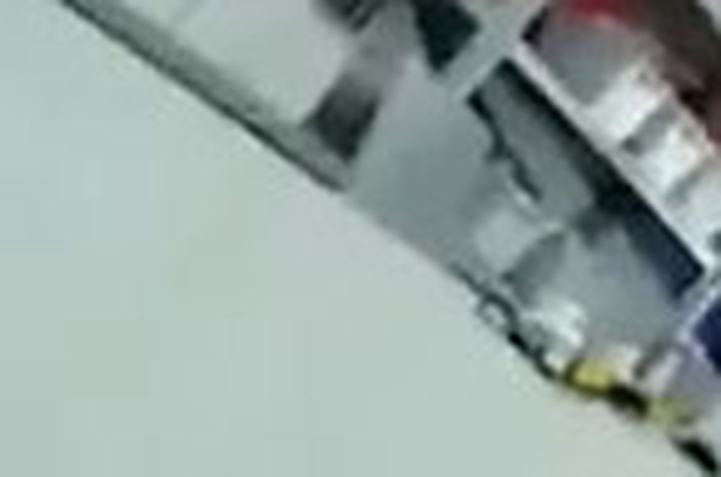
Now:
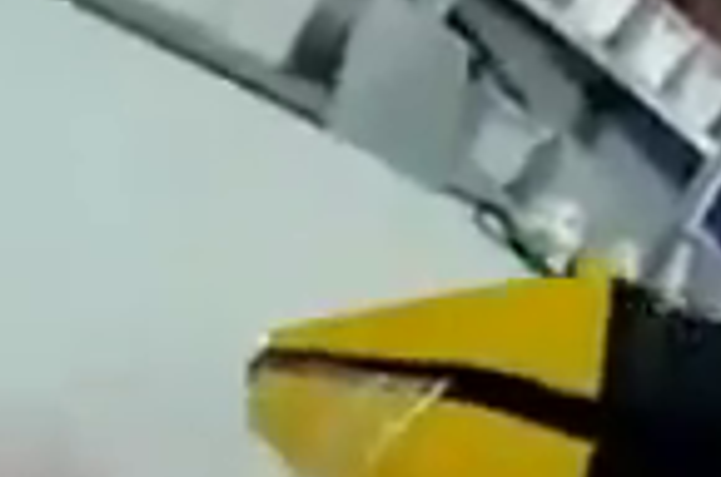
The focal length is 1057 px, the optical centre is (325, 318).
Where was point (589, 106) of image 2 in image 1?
[596, 205]
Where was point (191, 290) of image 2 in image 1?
[227, 365]
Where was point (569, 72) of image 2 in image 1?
[582, 168]
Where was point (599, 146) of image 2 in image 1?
[602, 245]
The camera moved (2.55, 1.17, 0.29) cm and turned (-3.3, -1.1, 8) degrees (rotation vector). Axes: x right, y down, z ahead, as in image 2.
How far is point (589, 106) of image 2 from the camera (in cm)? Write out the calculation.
Match in image 1: (596, 205)
Lens distortion: too large to triangulate
Depth ≈ 406.2 cm
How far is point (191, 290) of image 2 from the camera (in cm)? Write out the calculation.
Match in image 1: (227, 365)
Lens distortion: small
With the camera's turn undone = (227, 365) rotated by (3.3, 1.1, -8) degrees = (251, 316)
Shift in x = 251 - 191 = 60 px
Pixels from centre = 251 - 325 = -74 px
Depth = (focal length * move right - pixels from centre * move ahead) / shift = (1057 * 2.55 - (-74) * 0.29) / 60 = (2695.35 - (-21.46)) / 60 = 2716.81 / 60 = 45.3 cm
